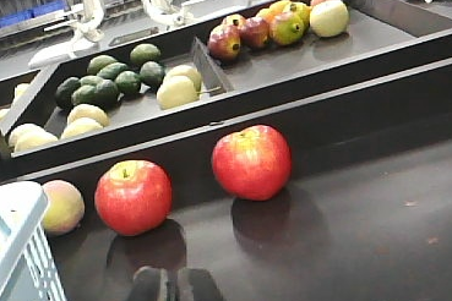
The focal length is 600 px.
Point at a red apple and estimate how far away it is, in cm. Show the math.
Position in the image: (251, 157)
Endpoints: (212, 162), (290, 162)
Apparent span = 290 − 212 = 78 px
True span ≈ 9.6 cm
Depth = focal length × true span ÷ apparent span = 600 × 9.6 ÷ 78 = 73.8 cm
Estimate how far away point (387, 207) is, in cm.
65.5
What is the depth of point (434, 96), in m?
0.815
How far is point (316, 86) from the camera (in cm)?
93.0
